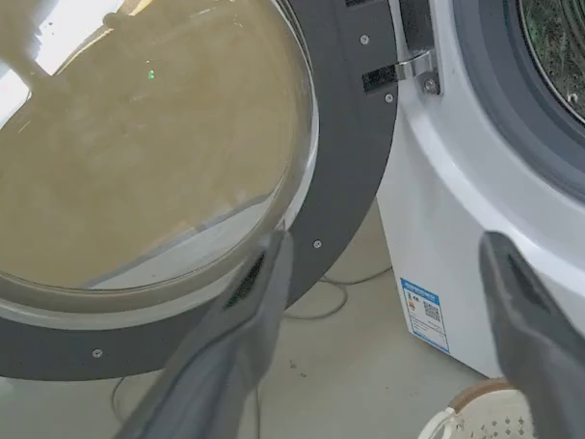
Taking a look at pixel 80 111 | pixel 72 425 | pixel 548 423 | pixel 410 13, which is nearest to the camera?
pixel 548 423

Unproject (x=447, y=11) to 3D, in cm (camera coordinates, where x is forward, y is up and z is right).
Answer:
(39.5, 18.2, 13.4)

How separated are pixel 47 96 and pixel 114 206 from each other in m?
0.085

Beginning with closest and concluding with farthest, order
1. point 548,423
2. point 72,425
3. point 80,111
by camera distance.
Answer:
point 548,423
point 80,111
point 72,425

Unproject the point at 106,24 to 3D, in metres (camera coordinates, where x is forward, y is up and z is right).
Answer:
(0.331, 0.128, -0.120)

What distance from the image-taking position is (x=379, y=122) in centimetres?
42.8

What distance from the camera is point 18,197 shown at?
359 mm

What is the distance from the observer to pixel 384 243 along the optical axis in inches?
39.05

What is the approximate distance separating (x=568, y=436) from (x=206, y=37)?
0.343 m

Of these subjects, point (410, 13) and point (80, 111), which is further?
point (410, 13)

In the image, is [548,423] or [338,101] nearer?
[548,423]

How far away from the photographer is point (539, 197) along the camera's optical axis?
0.403m

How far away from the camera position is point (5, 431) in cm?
84.2

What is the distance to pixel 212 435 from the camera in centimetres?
7.2

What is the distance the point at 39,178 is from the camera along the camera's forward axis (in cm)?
35.7

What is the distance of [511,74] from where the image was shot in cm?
39.4

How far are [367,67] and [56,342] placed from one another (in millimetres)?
344

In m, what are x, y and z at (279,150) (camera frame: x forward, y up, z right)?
(0.387, 0.055, -0.010)

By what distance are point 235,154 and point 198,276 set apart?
0.339ft

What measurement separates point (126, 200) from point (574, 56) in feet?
2.059

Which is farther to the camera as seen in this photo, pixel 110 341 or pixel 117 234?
pixel 110 341

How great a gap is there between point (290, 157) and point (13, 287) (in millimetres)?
222

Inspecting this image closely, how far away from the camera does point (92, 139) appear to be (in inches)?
14.01
